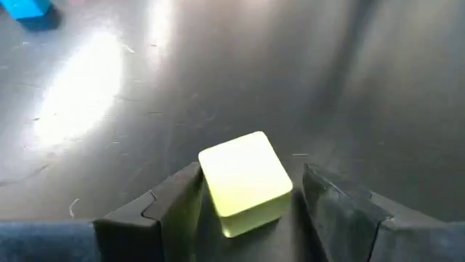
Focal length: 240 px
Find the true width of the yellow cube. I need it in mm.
31 mm
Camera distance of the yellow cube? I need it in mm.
94 mm
